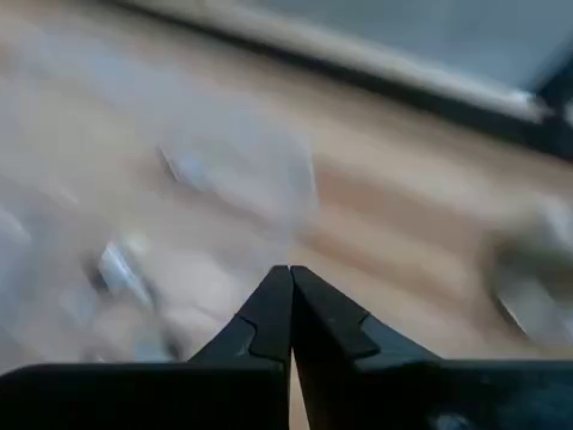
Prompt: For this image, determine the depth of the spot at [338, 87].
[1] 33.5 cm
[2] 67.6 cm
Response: 1

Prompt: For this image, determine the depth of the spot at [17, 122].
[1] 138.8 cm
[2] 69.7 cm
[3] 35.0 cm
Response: 3

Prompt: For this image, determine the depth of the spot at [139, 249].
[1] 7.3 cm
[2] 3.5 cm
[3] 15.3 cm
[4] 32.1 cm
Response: 4

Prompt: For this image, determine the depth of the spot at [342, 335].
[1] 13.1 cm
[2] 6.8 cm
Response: 2

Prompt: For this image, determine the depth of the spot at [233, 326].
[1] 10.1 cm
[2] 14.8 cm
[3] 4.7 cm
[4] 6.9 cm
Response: 4

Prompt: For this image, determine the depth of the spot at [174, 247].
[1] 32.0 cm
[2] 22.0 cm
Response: 1

